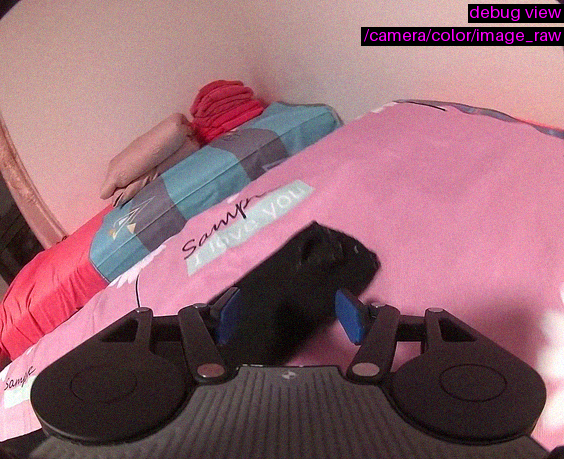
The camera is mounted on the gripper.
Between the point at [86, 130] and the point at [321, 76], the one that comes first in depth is the point at [321, 76].
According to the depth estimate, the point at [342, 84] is 764 mm from the camera.
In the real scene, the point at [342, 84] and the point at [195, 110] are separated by 768 mm, point to point.
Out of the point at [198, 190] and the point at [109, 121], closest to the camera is the point at [198, 190].
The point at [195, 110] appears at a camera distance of 1163 mm.
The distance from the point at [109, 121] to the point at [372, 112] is 1310 mm.
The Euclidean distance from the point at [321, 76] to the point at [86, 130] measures 1215 mm.
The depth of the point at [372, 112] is 459 mm.
